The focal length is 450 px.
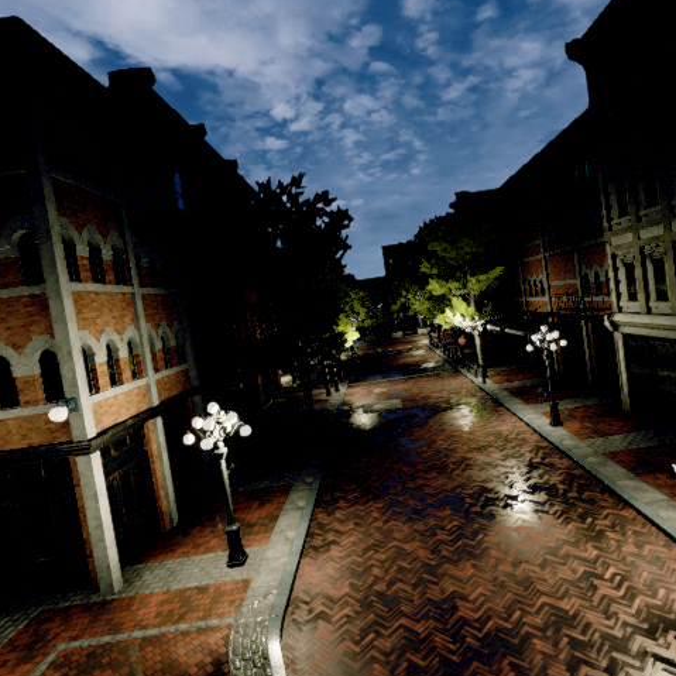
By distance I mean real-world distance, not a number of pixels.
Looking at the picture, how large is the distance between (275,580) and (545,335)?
38.5ft

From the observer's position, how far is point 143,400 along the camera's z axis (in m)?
12.8

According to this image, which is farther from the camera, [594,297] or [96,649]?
[594,297]

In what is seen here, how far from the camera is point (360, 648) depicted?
24.7 feet

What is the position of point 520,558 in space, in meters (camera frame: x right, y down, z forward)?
(3.74, 4.47, 8.98)

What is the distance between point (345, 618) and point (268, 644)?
135 cm

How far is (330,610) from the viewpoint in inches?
340

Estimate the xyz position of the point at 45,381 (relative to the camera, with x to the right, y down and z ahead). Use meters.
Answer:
(-6.19, 0.92, 10.46)

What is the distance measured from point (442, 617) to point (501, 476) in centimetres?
593

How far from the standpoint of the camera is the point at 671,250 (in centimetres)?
1235

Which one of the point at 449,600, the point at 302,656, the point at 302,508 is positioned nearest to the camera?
the point at 302,656

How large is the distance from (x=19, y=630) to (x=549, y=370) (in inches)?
622

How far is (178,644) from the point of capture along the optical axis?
8.40 meters

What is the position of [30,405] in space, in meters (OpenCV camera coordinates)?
(-6.42, 1.42, 10.35)

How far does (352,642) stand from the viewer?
303 inches

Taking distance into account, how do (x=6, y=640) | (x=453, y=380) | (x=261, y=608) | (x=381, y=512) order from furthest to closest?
(x=453, y=380)
(x=381, y=512)
(x=6, y=640)
(x=261, y=608)

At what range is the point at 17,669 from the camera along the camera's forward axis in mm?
8645

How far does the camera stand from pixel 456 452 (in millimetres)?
15421

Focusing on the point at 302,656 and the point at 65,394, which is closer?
the point at 302,656

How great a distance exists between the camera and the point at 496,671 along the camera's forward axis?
654cm

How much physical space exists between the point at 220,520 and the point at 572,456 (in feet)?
33.9

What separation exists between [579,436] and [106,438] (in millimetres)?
13727

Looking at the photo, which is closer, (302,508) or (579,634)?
(579,634)
